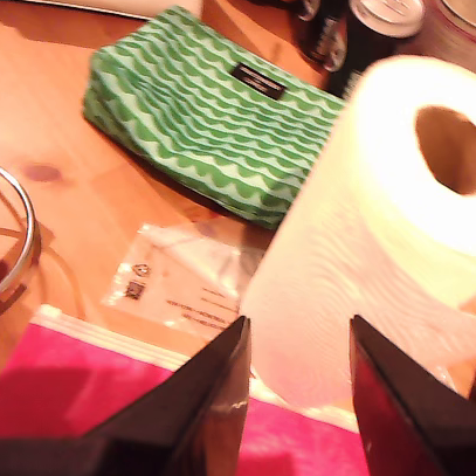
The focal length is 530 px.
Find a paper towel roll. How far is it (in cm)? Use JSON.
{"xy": [428, 194], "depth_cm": 20.1}
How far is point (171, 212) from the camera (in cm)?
41.7
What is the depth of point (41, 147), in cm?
42.0
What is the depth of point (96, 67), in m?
0.397
